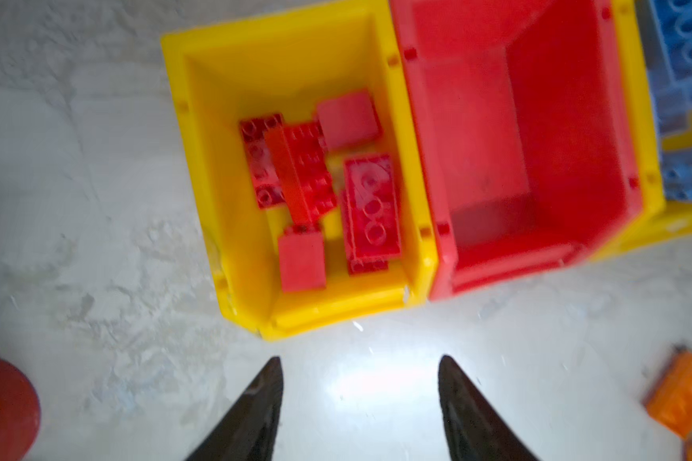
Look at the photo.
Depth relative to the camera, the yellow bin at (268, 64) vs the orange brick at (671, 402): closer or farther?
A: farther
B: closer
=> B
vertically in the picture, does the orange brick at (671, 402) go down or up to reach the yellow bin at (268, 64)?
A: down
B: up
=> B
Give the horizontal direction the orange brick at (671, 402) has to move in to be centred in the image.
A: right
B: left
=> B
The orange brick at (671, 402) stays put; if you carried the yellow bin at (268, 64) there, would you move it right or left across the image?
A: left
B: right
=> B
